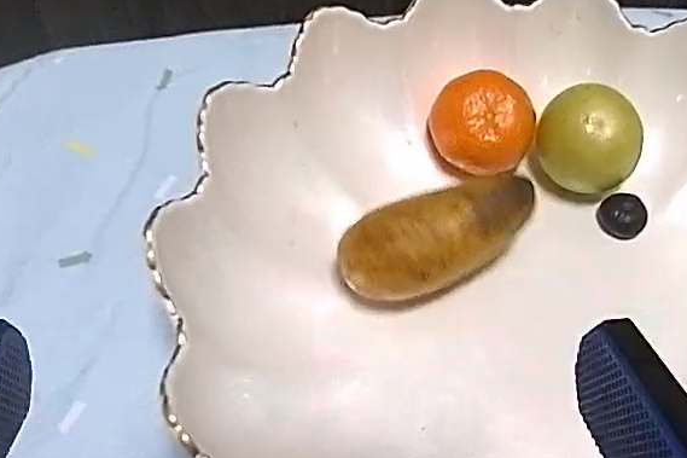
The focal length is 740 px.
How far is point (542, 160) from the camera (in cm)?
30.9
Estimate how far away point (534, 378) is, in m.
0.261
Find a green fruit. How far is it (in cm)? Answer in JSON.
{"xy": [589, 127], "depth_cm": 29.1}
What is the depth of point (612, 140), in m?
0.290
